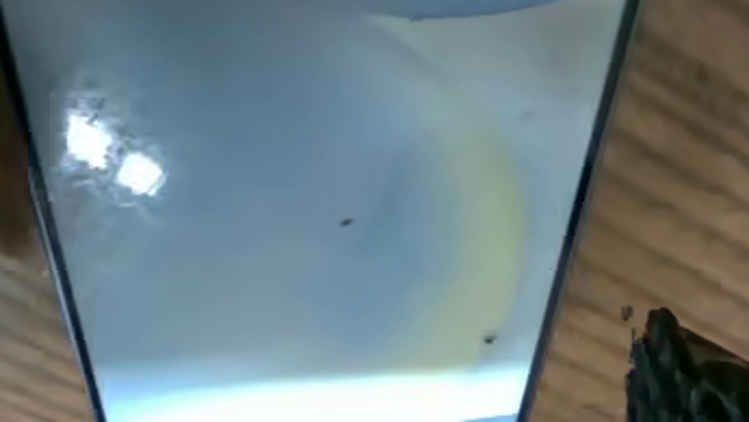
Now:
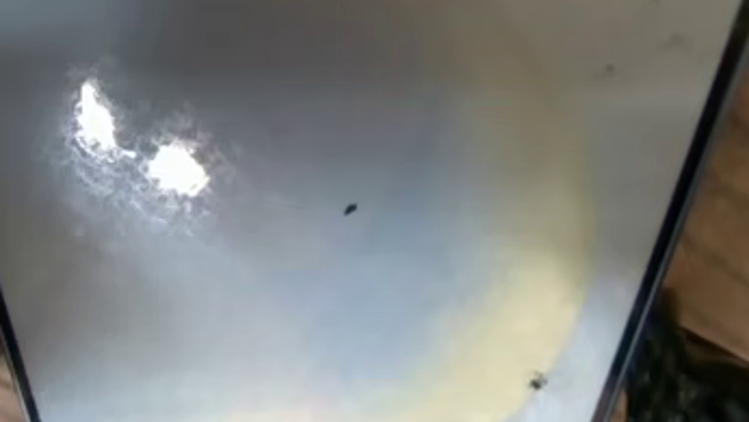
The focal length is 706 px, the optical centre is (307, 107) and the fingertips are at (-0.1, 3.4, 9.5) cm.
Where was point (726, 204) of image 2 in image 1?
[621, 191]
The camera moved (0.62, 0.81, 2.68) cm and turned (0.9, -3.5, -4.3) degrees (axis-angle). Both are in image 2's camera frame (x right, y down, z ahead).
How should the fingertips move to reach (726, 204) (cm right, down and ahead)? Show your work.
Same point in image 1: (621, 191)
Lens distortion: small
With the camera's turn undone = (621, 191) rotated by (-0.9, 3.5, 4.3) degrees = (667, 231)
Shift in x = 667 - 726 = -59 px
Pixels from centre = 667 - 307 = 360 px
Depth = (focal length · move right - pixels from centre · move ahead) / shift = (706 · 0.62 - 360 · 2.68) / (-59) = (437.72 - 964.8) / (-59) = -527.08 / (-59) = 8.9 cm
Right of the camera = (x - centre x) · depth / focal length = (726 - 307) · 8.9 / 706 = 5.3 cm
Down from the camera = (y - centre y) · depth / focal length = (204 - 107) · 8.9 / 706 = 1.2 cm
Offset = (right, down, depth) - fingertips = (5.3, 1.2, 8.9) - (-0.1, 3.4, 9.5) = (5.4, -2.2, -0.6) cm
Is that point where the fingertips would close? no
